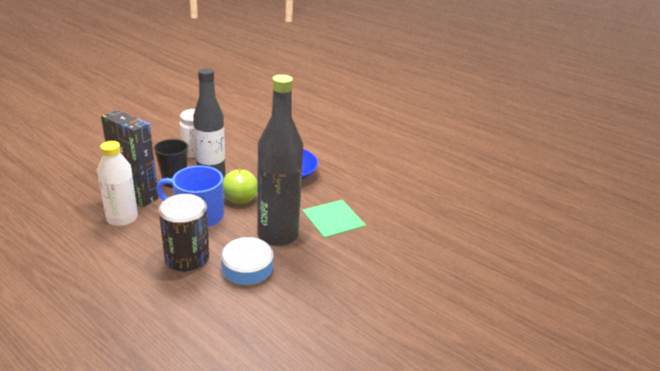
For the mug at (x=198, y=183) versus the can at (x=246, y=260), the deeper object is the mug.
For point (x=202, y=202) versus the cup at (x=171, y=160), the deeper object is the cup at (x=171, y=160).
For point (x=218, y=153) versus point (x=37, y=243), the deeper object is point (x=218, y=153).
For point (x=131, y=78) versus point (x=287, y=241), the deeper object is point (x=131, y=78).
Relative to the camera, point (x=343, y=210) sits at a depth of 102.2 centimeters.
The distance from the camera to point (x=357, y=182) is 111.7 centimeters.
